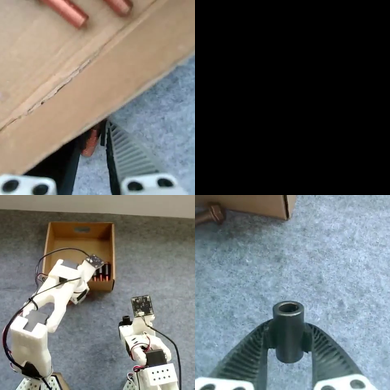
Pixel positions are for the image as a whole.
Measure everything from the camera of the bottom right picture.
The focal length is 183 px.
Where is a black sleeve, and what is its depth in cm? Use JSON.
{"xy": [288, 316], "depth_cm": 10.2}
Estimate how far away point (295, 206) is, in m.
0.188
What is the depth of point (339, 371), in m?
0.083
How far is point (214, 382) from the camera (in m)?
0.072
